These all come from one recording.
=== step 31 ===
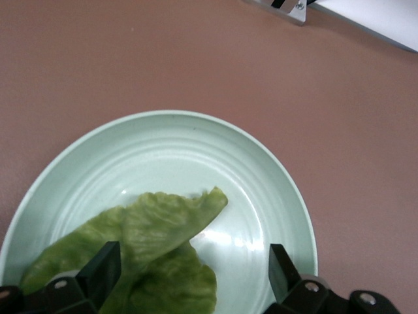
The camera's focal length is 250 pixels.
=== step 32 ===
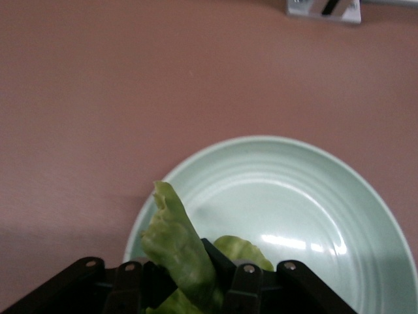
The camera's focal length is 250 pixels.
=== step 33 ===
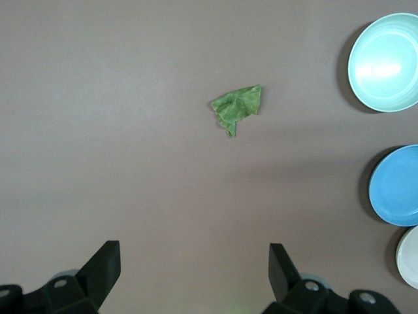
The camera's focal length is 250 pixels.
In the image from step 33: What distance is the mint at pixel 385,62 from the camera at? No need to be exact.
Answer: 0.55 meters
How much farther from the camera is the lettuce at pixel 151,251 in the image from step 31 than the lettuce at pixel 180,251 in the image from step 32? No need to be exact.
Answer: 0.05 meters
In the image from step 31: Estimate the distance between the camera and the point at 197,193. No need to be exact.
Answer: 0.19 meters
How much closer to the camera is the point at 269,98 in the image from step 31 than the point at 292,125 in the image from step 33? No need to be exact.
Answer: 0.33 meters
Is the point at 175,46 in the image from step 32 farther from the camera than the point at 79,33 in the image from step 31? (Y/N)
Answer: Y
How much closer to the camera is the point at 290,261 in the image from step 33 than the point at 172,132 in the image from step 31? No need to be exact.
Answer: 0.06 meters
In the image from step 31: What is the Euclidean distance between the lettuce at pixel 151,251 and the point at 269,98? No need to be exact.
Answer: 0.17 meters
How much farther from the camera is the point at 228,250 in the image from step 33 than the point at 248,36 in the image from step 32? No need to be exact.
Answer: 0.38 meters
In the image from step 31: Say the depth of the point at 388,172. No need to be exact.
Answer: 0.27 meters
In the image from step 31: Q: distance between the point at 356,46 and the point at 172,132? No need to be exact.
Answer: 0.28 meters
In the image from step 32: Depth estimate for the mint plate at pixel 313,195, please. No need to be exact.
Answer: 0.19 meters
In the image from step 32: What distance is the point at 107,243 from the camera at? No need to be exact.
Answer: 0.17 meters
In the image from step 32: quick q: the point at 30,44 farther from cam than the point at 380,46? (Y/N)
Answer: N
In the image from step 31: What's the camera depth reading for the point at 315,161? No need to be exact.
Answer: 0.24 meters
